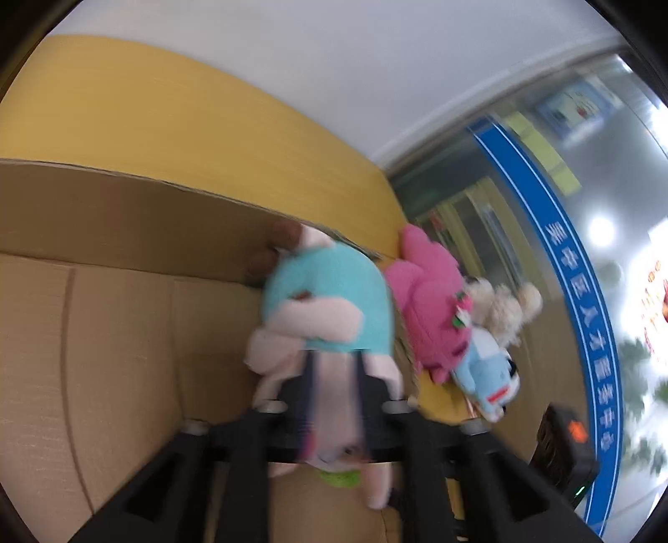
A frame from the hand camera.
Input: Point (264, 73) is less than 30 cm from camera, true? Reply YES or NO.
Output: NO
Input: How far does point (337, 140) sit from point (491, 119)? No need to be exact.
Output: around 54 cm
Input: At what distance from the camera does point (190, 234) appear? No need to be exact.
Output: around 15 cm
